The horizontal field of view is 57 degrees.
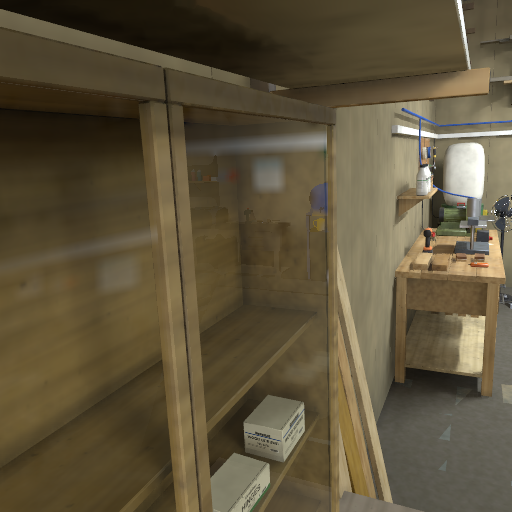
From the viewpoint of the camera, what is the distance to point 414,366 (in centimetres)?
353.6

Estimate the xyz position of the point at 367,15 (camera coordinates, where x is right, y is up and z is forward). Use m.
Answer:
(0.128, 0.277, 0.541)

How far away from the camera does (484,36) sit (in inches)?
213.57

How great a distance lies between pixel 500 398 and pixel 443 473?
1026 millimetres

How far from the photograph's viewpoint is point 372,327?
279.1 cm

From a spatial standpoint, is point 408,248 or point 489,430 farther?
point 408,248

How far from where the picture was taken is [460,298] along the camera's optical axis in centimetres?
340.3

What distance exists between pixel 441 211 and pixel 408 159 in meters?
1.135

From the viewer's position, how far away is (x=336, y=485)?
3.415ft

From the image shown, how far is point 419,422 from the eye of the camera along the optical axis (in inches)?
120.78

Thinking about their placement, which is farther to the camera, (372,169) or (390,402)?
(390,402)

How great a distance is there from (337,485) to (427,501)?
1671 mm

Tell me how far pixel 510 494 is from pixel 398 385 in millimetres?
1202

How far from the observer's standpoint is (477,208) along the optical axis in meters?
3.866

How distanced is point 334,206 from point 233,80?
418mm

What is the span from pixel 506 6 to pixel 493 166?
176.5 cm

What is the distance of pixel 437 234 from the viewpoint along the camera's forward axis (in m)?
4.692

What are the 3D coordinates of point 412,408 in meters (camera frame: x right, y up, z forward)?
(1.077, -1.049, 3.236)

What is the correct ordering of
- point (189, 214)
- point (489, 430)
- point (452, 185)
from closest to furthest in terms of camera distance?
point (189, 214) → point (489, 430) → point (452, 185)

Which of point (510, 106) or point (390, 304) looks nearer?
point (390, 304)

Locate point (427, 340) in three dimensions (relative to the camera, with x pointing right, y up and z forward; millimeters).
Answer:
(1450, -714, 3977)

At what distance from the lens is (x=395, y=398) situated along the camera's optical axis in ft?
11.076

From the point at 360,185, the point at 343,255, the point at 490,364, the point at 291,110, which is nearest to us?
the point at 291,110
